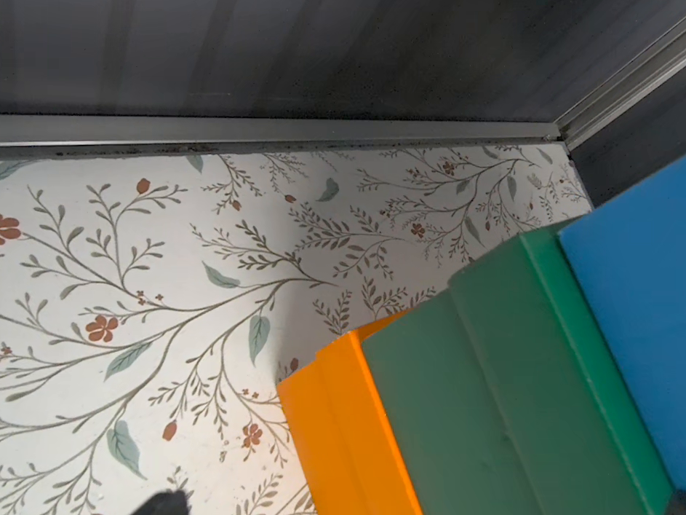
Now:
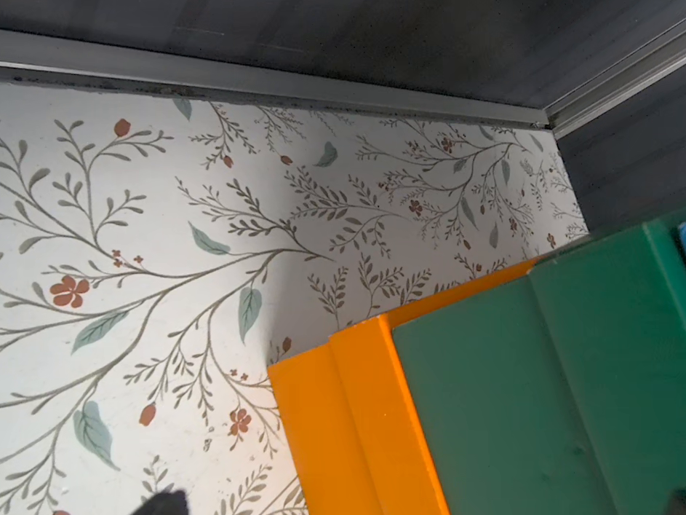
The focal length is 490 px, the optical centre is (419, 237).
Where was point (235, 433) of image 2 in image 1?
[248, 446]
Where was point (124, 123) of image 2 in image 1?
[144, 182]
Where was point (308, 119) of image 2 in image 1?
[309, 159]
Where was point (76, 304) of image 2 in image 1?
[107, 339]
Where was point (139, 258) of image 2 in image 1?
[159, 296]
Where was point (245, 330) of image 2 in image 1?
[255, 353]
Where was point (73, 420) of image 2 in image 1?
[107, 437]
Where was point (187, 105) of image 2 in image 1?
[199, 160]
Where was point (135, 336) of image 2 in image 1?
[158, 363]
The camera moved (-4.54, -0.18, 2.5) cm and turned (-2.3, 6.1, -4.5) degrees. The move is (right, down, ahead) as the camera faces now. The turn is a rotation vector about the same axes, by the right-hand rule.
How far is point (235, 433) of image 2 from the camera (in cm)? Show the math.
Match in image 1: (248, 446)
Lens distortion: small, but non-square pixels can throw off triangulation
Depth by eye ≈ 27.1 cm
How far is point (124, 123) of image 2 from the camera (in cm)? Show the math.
Match in image 1: (144, 182)
Lens distortion: small, but non-square pixels can throw off triangulation
Depth by eye ≈ 28.4 cm
